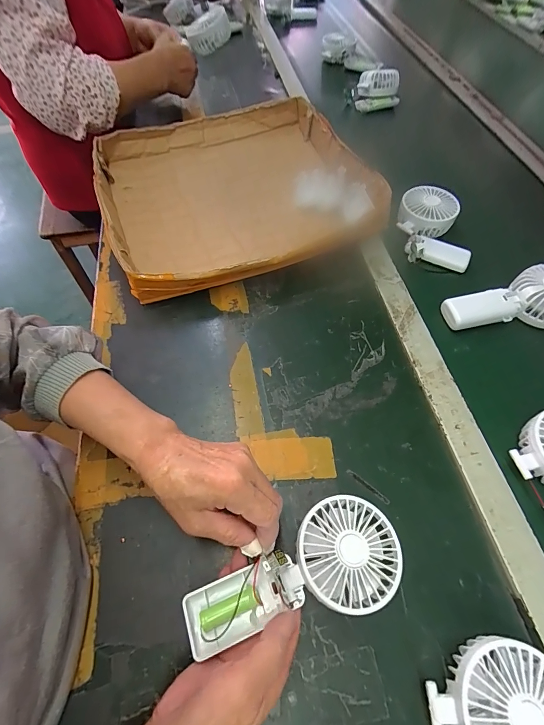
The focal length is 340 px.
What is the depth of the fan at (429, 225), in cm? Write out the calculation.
Edge pixels: (433, 186), (433, 265)
Real span ≈ 12.5 cm
Span in pixels = 265 - 186 = 79 px
Distance = focal length * real span / span in pixels = 340 * 12.5 / 79 = 53.8 cm
